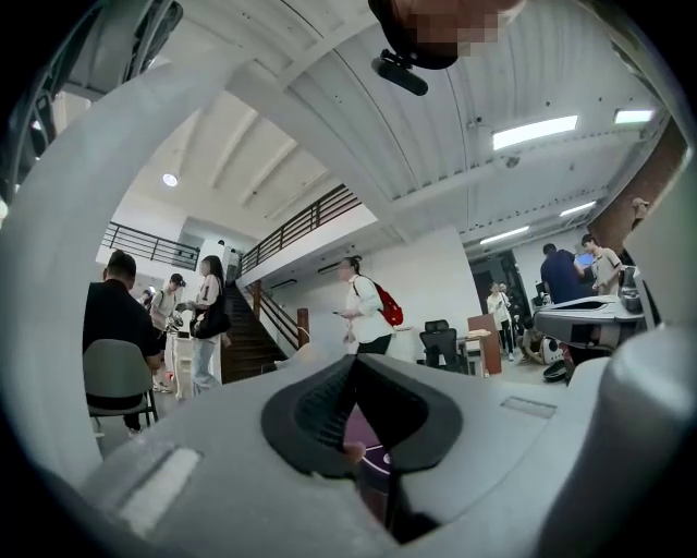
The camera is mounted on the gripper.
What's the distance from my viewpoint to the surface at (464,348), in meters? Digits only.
2.08
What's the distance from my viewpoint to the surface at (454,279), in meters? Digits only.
2.74
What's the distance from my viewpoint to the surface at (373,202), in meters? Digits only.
2.03
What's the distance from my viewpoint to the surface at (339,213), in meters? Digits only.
3.10
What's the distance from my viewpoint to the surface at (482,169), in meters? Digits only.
1.60
